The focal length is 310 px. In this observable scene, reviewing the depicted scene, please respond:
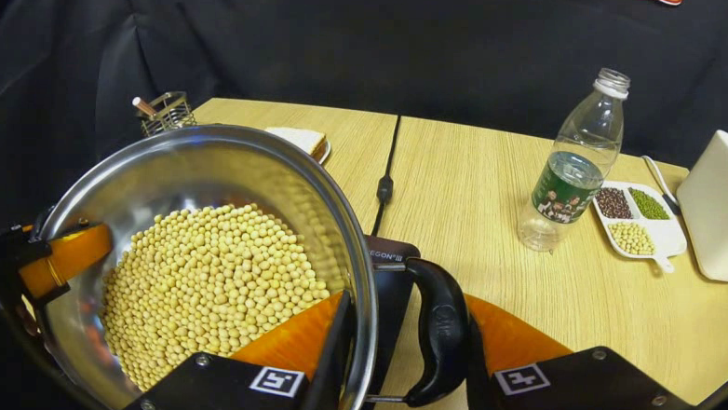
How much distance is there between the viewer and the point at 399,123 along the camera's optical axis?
49.4 centimetres

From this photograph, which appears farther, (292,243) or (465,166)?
(465,166)

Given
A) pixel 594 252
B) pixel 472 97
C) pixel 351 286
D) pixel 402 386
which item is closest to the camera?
pixel 351 286

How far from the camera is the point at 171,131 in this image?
0.662 feet

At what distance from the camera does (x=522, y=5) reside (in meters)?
0.323

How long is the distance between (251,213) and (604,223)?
39.5 cm

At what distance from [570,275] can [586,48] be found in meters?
0.428

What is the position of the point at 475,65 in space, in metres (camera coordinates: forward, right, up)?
(0.438, 0.191, 0.271)

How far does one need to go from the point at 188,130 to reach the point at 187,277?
13.0cm

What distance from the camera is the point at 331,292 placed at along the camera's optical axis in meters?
0.188

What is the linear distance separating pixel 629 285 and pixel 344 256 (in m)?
0.331

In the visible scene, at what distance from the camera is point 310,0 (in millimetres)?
408

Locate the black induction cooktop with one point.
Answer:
[386,259]

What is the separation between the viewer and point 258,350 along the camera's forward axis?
9.6cm

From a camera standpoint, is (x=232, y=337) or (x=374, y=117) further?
(x=374, y=117)

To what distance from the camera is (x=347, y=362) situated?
111 mm

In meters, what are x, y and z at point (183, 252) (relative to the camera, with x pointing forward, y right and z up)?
(0.216, -0.151, -0.049)

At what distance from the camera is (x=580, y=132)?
7.79 inches
